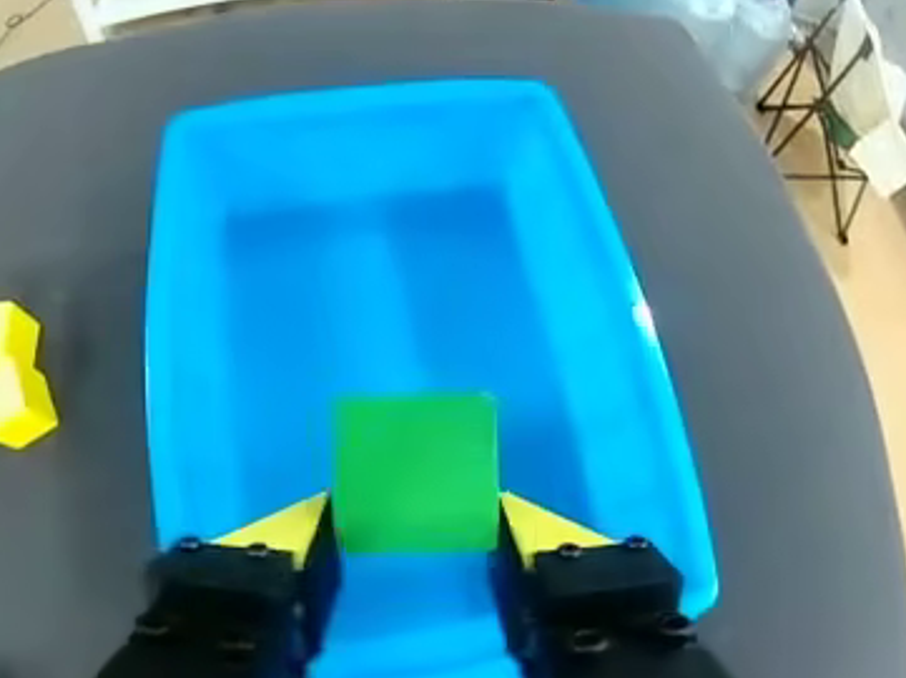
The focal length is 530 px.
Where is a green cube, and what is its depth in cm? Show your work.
Location: (412, 473)
Opposite edges: (334, 475), (497, 472)
Size in pixels = √((497 - 334)² + (475 - 472)²) = 163 px
Real size ≈ 3.6 cm
Distance = focal length × real size / size in pixels = 530 × 3.6 / 163 = 11.7 cm
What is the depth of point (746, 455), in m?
0.238
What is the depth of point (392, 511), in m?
0.109
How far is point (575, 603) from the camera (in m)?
0.080
